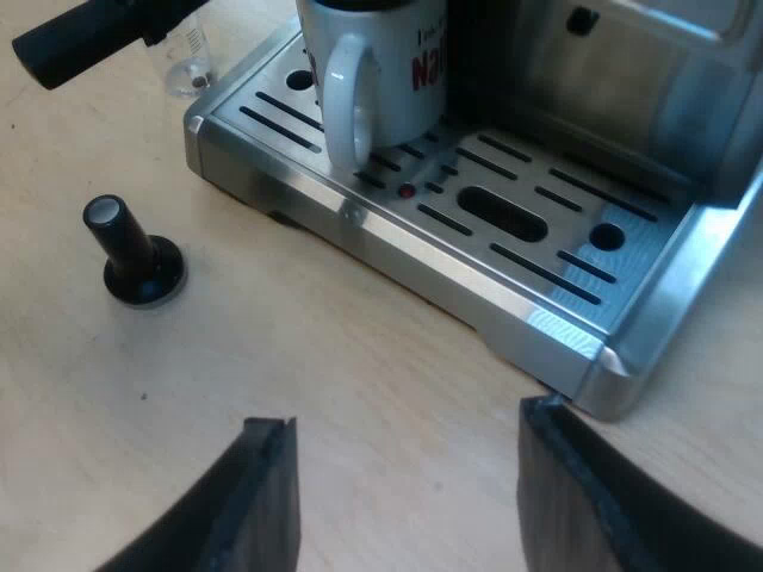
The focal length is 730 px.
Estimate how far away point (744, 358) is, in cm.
41.6
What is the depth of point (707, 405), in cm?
40.3
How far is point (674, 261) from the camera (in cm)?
38.6
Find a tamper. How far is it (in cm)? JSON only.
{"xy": [131, 256], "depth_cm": 43.4}
